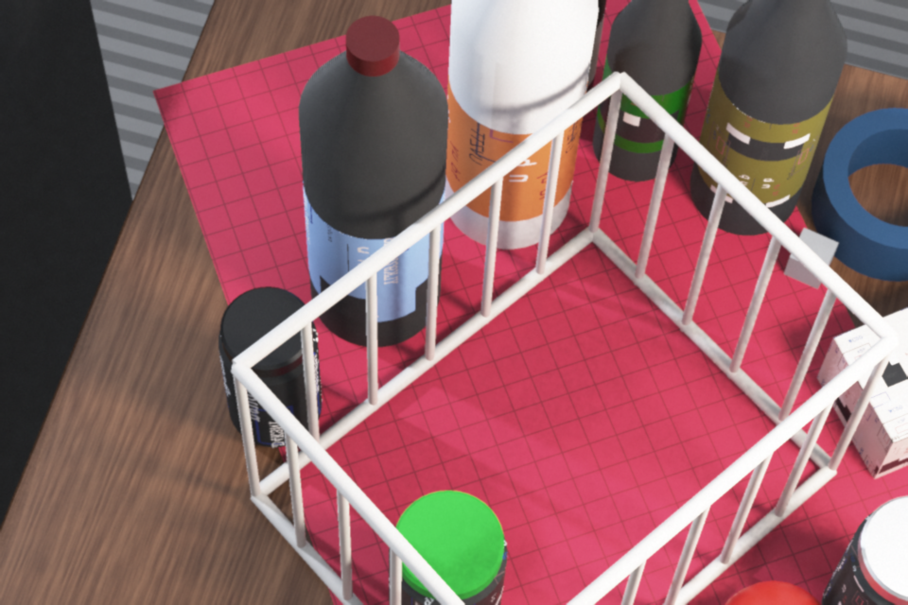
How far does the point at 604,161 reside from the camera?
1445 mm

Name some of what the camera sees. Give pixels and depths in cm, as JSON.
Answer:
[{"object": "cube", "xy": [820, 248], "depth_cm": 151.6}]

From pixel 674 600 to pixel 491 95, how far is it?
33.3 centimetres

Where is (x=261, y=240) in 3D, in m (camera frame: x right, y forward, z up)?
(-0.132, 1.536, 0.042)

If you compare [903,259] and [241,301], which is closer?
[241,301]

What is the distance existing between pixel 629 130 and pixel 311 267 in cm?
23.4

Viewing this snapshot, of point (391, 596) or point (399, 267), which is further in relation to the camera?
point (399, 267)

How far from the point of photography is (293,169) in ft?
5.122

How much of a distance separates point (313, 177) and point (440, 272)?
17.4 cm

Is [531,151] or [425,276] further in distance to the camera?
[425,276]

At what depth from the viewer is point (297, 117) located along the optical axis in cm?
158.0

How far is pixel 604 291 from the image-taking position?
1.526 metres

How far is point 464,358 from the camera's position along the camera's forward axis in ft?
4.924

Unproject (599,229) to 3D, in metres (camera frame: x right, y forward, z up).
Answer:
(0.099, 1.535, 0.050)

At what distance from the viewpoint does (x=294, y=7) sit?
1622 millimetres

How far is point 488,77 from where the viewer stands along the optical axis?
135.0 centimetres

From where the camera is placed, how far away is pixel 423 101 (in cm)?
128.7

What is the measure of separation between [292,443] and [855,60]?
130.9 cm
